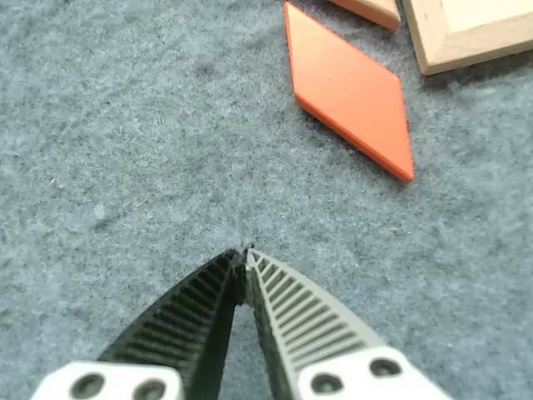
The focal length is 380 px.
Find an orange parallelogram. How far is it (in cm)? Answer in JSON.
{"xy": [350, 88], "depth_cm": 12.5}
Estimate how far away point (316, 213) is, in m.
0.13
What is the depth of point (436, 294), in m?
0.13
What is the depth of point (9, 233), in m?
0.15
